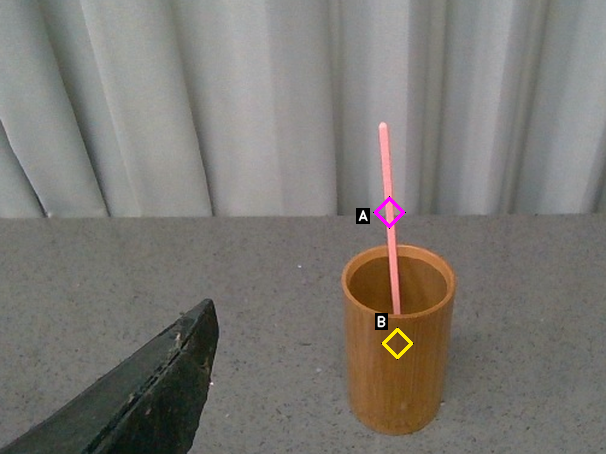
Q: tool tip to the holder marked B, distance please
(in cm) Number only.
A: 24.2
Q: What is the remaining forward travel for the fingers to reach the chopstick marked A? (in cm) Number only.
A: 24.7
